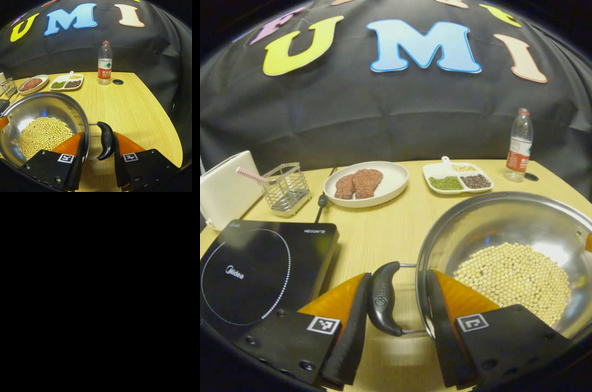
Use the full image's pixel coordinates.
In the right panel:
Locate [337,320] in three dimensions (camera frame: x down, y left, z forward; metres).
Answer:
(0.076, 0.031, 0.066)

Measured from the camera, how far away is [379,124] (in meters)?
0.515

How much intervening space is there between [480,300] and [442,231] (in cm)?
11.1

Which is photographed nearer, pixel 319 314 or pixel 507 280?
pixel 319 314

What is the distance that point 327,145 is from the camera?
55.1 cm

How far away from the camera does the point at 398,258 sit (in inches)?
9.97

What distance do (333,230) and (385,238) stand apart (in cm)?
9.4

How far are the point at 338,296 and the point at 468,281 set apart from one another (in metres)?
0.161

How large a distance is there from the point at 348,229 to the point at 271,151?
53.1 centimetres

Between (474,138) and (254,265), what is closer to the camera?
(254,265)

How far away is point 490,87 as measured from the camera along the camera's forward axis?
0.412m

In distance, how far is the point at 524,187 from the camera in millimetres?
388

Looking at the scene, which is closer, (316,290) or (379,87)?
(316,290)

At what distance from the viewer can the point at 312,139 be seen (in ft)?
1.754

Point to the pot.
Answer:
[525,228]

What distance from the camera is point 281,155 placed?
21.79 inches

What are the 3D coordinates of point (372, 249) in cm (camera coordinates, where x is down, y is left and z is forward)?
(10.0, 3.8, 27.1)

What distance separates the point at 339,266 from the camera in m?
0.242
